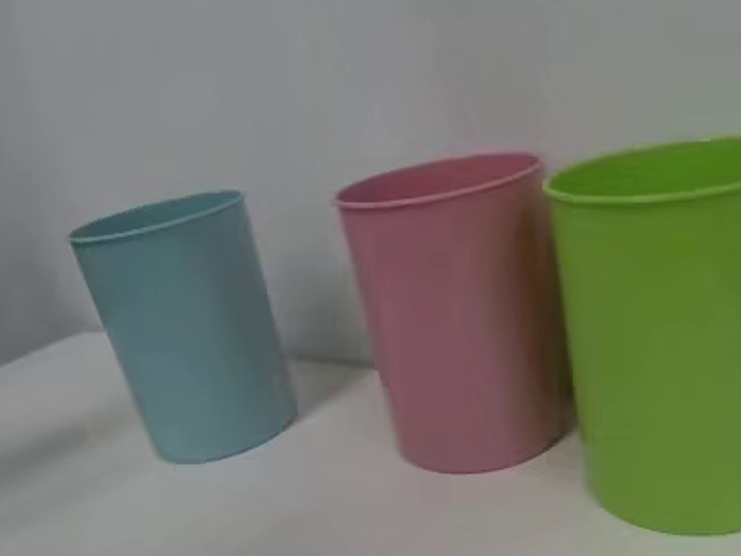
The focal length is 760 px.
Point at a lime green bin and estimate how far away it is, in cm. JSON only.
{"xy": [696, 339], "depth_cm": 40.6}
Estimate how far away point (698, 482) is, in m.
0.454
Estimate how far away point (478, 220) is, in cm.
48.4
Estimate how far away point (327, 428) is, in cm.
71.8
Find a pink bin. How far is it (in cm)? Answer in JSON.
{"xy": [455, 320], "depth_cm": 51.9}
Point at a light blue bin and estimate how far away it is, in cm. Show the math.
Pixel: (190, 331)
Edges: (115, 350), (270, 308)
Size in the image = sqrt((270 - 115)^2 + (350 - 308)^2) = 161 px
True size: about 14.0 cm
Distance from the camera = focal length * true size / size in the image = 760 * 14.0 / 161 = 66.1 cm
